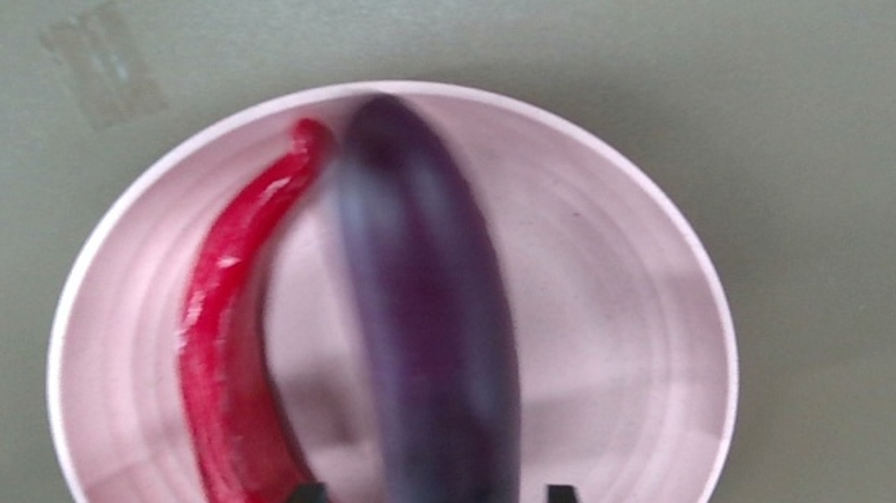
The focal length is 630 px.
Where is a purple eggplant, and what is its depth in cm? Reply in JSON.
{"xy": [430, 301], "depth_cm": 15.6}
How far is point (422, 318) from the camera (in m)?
0.157
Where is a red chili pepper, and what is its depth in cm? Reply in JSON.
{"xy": [253, 464], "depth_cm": 18.3}
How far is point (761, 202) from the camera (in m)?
0.200
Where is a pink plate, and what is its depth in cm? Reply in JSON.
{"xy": [626, 347], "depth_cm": 20.3}
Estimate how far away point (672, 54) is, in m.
0.183
